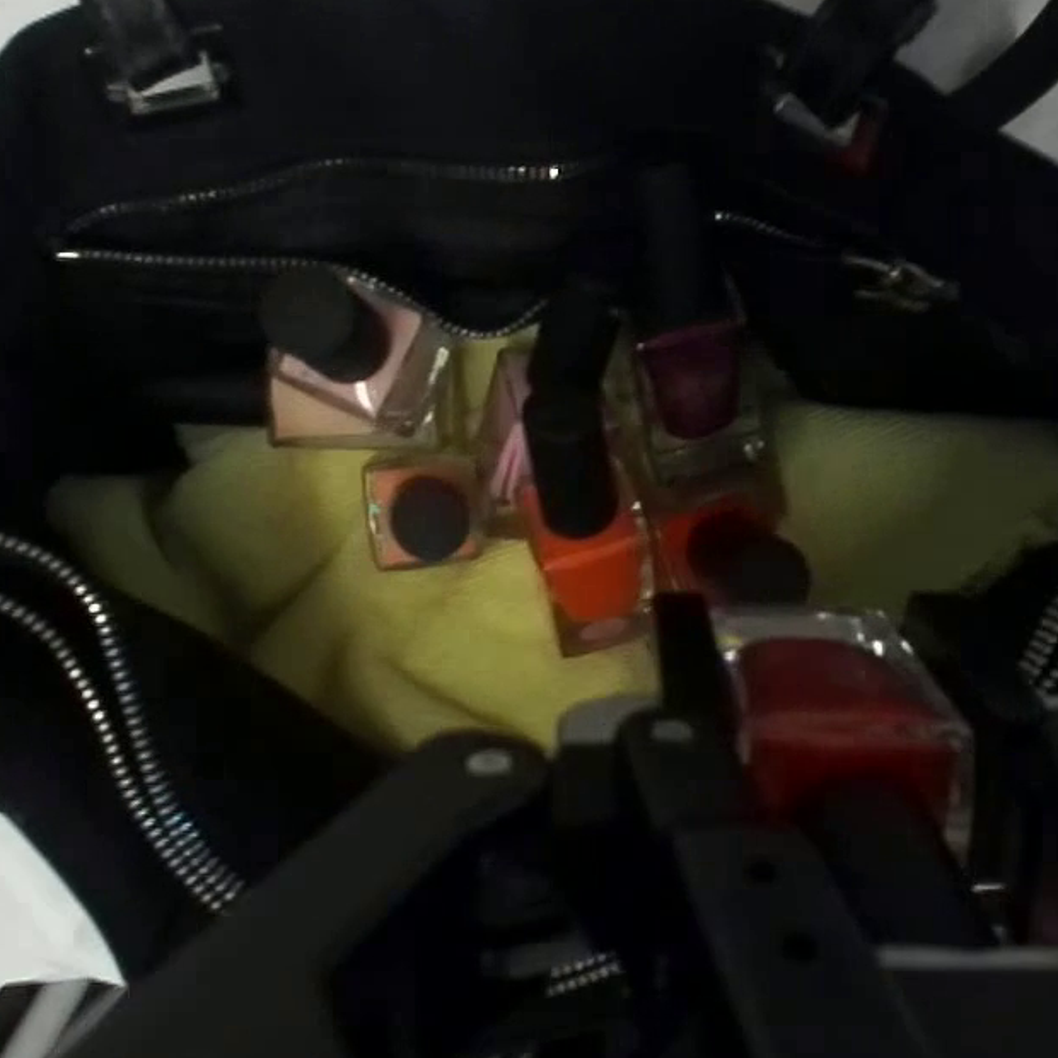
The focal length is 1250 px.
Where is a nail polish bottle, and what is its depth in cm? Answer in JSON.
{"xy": [422, 495], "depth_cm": 28.9}
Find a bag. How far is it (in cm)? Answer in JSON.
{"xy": [384, 120], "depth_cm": 25.6}
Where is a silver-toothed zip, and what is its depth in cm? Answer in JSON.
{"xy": [195, 866], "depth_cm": 22.8}
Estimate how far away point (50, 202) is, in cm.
25.1
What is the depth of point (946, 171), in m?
0.230
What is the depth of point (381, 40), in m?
0.240
